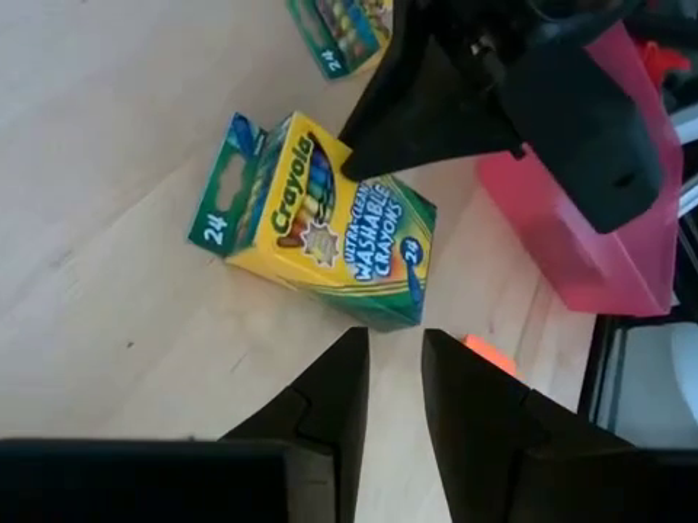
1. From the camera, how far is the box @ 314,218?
approx. 8.2 inches
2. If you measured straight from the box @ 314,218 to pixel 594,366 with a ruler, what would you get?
approx. 12.7 inches
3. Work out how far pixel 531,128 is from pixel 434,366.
approx. 3.9 inches
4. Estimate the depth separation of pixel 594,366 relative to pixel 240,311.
approx. 7.9 inches
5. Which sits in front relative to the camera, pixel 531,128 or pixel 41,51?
pixel 531,128
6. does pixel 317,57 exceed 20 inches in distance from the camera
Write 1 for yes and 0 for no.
0
